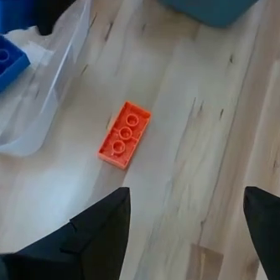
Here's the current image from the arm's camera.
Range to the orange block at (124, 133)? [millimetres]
283 mm.
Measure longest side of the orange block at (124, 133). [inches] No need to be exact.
3 in.
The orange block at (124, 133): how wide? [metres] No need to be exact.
0.03 m.
